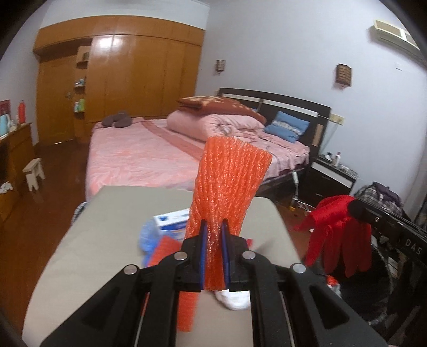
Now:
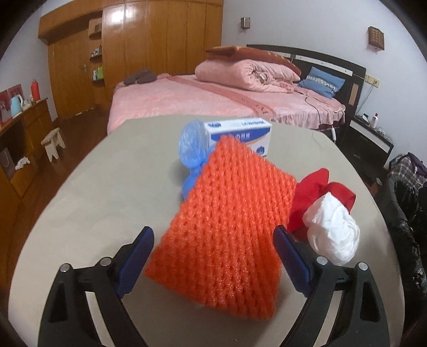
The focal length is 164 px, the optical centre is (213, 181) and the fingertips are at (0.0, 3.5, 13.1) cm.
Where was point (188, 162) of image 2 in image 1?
[144, 247]
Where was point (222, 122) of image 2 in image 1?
[170, 215]
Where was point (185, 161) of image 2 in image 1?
[142, 247]
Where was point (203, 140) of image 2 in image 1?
[155, 232]
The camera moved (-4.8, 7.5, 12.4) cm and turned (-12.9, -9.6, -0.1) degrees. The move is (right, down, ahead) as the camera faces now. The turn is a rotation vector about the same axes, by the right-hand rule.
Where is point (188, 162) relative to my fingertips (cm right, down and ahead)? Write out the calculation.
In image 1: (144, 247)
Lens distortion: too large to triangulate
Estimated depth ≈ 16.6 cm
Right of the camera = (x − centre x) × depth ÷ focal length = (188 − 213) × 16.6 ÷ 164 = -2.5 cm
Down from the camera = (y − centre y) × depth ÷ focal length = (162 − 181) × 16.6 ÷ 164 = -1.9 cm
Offset = (right, down, depth) − fingertips = (-2.5, -1.9, 16.6) − (0.0, 3.5, 13.1) = (-2.5, -5.4, 3.5) cm
Between the fingers? no
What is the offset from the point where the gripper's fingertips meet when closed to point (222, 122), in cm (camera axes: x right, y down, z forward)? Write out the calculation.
In image 1: (170, 215)
Lens distortion: too large to triangulate
Estimated depth ≈ 21.6 cm
Right of the camera ≈ 1.3 cm
Down from the camera ≈ -8.2 cm
Offset = (right, down, depth) − fingertips = (1.3, -8.2, 21.6) − (0.0, 3.5, 13.1) = (1.3, -11.7, 8.5) cm
Between the fingers? no
